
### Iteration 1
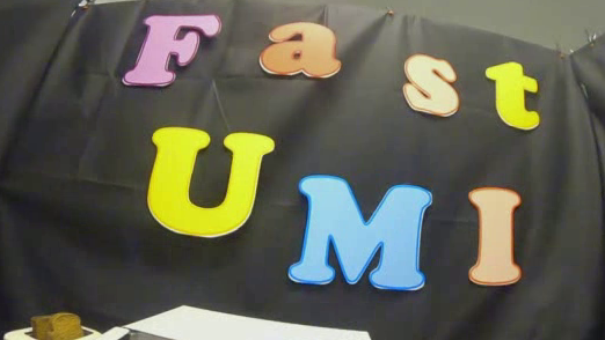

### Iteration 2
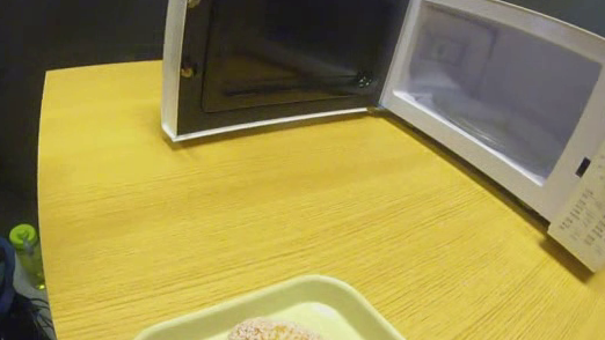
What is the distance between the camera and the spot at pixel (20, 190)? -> About 93.2 centimetres.
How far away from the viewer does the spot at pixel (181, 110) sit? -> Looks like 34.2 centimetres.
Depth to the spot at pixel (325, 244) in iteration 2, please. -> The depth is 28.3 centimetres.
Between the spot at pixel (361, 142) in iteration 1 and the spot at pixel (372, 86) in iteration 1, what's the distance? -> Best guess: 19.7 centimetres.
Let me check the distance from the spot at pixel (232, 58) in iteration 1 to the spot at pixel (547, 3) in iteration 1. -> Estimated: 215.6 centimetres.
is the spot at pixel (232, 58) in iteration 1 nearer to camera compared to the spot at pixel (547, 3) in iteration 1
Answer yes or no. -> Yes.
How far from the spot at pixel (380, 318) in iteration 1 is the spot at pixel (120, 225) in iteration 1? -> Straight line: 70.9 centimetres.
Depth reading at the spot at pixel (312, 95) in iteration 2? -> Maybe 44.3 centimetres.
